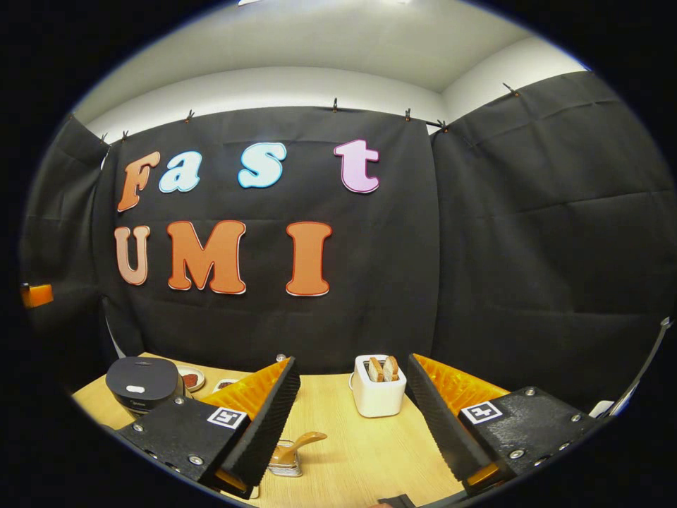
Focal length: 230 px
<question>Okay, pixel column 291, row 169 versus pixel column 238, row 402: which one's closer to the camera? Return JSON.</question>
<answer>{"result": "pixel column 238, row 402"}</answer>
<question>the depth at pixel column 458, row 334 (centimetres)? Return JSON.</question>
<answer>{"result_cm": 78.8}</answer>
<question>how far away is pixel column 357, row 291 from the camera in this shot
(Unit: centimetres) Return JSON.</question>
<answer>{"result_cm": 90.2}</answer>
